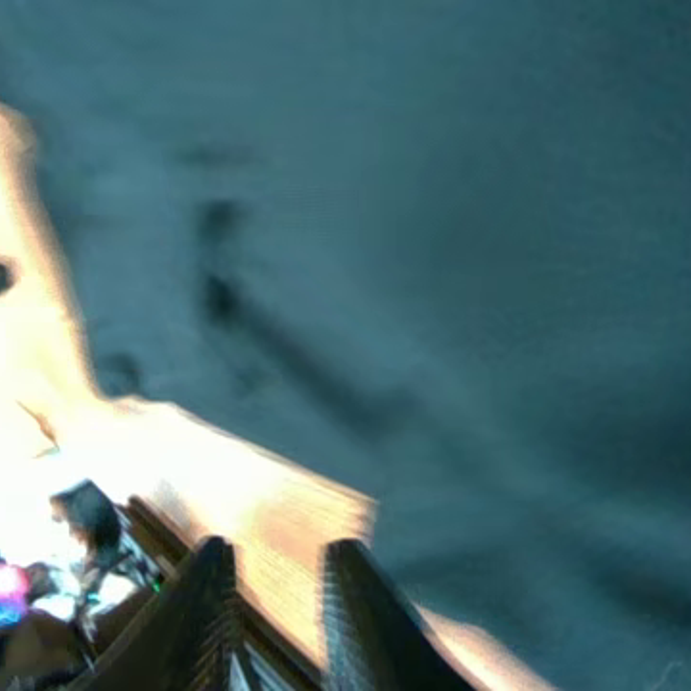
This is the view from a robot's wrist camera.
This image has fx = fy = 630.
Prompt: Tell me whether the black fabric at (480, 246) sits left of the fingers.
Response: Nope

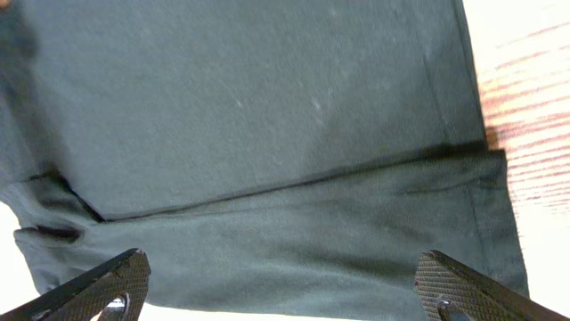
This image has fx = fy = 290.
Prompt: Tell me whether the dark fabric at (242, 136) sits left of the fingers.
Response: Yep

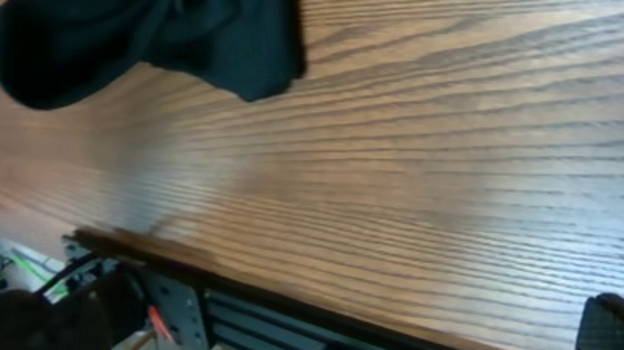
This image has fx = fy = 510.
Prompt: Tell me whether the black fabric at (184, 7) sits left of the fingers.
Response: Yep

